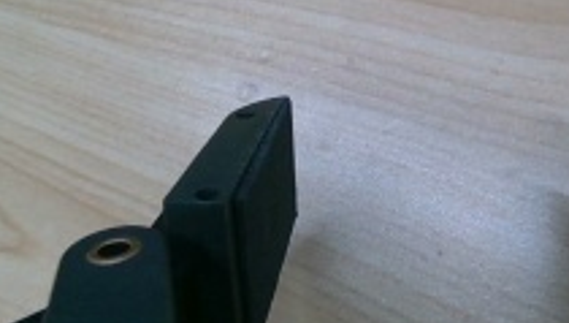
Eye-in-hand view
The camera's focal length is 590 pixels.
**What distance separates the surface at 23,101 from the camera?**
14.7 cm

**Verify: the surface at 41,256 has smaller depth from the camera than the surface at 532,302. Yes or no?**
No

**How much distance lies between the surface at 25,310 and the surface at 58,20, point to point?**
7.2 cm

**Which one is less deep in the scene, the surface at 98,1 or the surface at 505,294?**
The surface at 505,294

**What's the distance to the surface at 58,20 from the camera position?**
15.6 cm

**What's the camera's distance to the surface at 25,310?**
12.3 cm

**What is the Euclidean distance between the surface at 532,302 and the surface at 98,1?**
12.5 cm

